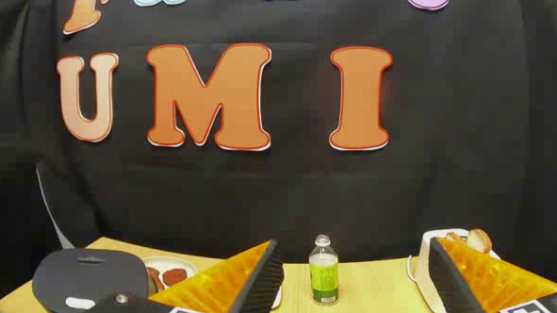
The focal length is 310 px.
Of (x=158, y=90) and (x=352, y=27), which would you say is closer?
(x=352, y=27)

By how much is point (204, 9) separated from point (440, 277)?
87.1 cm

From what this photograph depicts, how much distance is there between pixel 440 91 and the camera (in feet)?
2.407

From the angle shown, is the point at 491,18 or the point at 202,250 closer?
the point at 491,18

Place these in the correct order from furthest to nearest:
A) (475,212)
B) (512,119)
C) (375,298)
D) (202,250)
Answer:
(202,250) > (475,212) > (512,119) > (375,298)

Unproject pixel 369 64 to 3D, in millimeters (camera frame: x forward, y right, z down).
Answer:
(739, 239, -276)

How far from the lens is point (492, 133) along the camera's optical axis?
0.730 m

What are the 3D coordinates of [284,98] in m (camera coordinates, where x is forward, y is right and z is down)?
(0.783, 0.013, -0.172)

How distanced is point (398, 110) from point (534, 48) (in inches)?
20.76

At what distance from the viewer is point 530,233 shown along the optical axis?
0.683m

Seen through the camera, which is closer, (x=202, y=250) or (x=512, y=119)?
(x=512, y=119)

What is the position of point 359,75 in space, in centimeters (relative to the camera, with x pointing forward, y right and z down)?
(75.0, 21.1, -24.1)

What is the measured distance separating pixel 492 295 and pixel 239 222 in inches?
33.19

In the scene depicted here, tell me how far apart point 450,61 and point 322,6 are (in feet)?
1.336

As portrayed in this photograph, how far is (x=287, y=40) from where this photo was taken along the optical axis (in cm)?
74.4

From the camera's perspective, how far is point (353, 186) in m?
0.825

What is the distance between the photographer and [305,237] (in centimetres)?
87.6

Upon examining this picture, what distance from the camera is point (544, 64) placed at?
1.967 ft

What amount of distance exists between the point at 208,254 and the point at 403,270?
1.943 feet

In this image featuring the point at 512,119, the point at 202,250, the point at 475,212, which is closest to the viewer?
the point at 512,119

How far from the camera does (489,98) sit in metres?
0.710

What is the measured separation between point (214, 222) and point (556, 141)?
1050 millimetres

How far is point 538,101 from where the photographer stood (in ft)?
2.115
